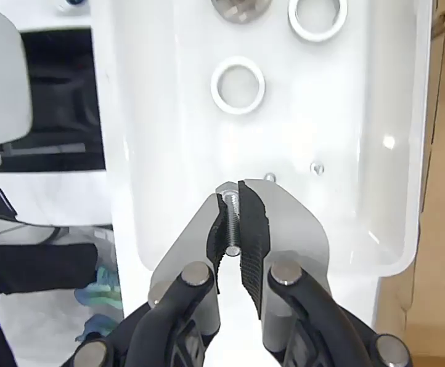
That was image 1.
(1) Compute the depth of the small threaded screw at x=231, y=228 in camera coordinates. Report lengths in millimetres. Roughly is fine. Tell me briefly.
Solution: That's 125 mm.
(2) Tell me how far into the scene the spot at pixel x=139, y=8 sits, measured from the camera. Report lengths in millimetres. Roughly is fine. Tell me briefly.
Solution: 243 mm, roughly.
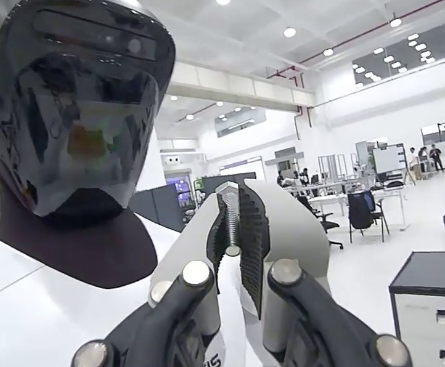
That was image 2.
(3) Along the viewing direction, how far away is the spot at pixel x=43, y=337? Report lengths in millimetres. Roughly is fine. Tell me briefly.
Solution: Maybe 235 mm.
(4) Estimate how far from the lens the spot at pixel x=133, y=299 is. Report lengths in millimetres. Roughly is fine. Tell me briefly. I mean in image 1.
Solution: 345 mm or so.
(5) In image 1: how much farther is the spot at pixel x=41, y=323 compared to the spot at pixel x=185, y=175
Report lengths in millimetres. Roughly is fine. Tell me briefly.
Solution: Estimated 907 mm.
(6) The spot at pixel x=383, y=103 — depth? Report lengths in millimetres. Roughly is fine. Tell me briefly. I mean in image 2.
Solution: 6579 mm from the camera.
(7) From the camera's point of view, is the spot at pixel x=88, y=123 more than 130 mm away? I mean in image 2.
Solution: Yes.
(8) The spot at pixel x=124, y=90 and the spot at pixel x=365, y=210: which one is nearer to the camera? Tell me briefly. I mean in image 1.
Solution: The spot at pixel x=124, y=90, by the look of it.
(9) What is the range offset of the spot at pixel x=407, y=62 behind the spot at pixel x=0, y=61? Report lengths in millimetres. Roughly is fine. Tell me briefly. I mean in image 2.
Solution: Around 6022 mm deeper.
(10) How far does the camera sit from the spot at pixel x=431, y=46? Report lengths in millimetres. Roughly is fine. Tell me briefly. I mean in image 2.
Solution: The spot at pixel x=431, y=46 sits about 5922 mm away.
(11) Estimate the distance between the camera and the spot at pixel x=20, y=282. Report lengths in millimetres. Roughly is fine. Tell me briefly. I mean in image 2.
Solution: 259 mm, roughly.
